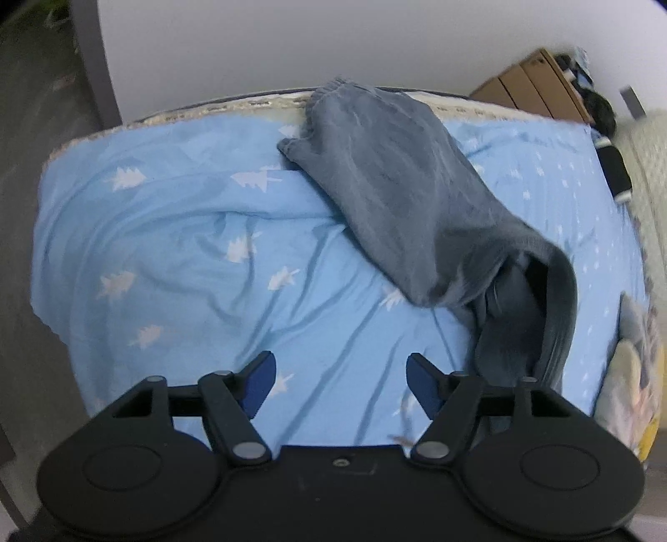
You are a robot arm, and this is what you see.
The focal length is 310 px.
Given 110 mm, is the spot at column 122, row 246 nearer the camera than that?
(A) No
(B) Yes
A
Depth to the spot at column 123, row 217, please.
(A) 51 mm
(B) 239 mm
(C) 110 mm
B
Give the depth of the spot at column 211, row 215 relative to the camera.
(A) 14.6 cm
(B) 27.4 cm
B
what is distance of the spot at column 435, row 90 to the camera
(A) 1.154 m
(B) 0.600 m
A
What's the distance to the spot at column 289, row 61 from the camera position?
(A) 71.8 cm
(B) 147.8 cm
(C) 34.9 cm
A
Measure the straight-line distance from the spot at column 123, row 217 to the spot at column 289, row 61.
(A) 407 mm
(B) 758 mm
B
